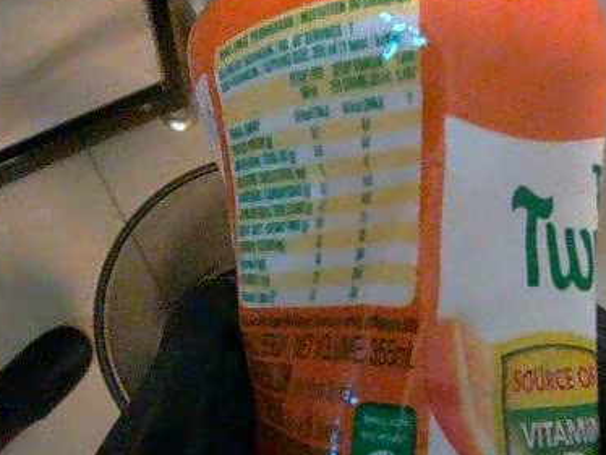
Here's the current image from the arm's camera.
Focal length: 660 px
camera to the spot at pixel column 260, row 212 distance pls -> 6.8 cm
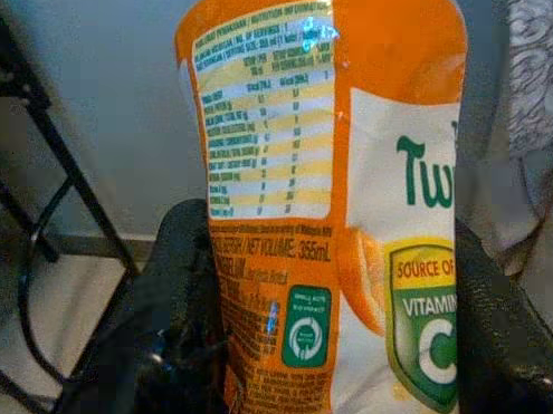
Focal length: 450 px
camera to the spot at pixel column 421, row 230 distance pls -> 6.3 cm
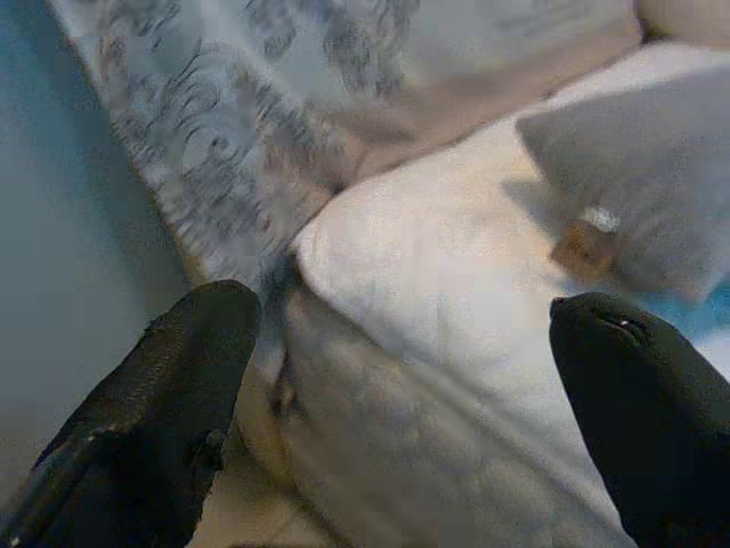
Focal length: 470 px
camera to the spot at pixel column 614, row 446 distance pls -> 8.0 cm
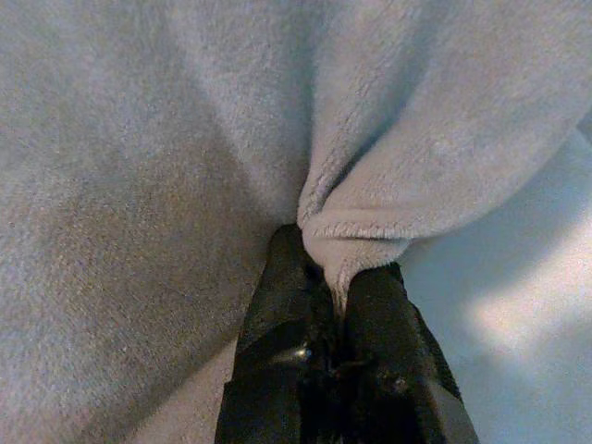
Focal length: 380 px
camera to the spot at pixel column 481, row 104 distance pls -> 6.6 cm
